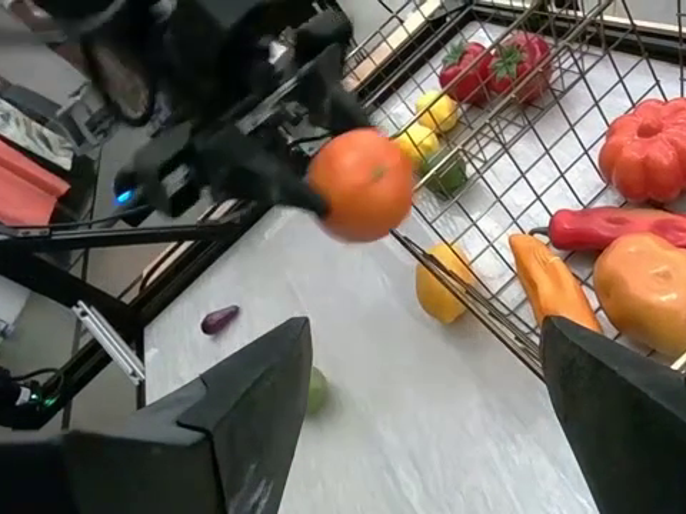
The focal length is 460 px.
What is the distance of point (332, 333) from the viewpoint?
0.51 metres

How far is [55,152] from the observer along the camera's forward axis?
3.72m

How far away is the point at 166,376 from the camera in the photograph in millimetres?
665

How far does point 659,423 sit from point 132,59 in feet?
1.10

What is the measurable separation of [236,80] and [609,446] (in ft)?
0.95

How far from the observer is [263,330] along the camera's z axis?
58.7 cm

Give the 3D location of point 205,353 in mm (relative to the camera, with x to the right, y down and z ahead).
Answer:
(-183, 129, 638)

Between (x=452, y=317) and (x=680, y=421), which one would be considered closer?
(x=680, y=421)

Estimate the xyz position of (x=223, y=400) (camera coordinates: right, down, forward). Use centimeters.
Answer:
(-1.7, 2.1, 6.8)

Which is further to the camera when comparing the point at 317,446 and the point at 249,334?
the point at 249,334

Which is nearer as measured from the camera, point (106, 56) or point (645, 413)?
point (645, 413)

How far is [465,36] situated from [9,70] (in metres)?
4.03

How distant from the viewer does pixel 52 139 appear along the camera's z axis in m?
3.73

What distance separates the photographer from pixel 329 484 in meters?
0.41

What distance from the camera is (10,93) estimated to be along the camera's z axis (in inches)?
141.98

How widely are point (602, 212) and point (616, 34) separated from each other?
25.5 cm

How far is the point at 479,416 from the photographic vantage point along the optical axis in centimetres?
35.5
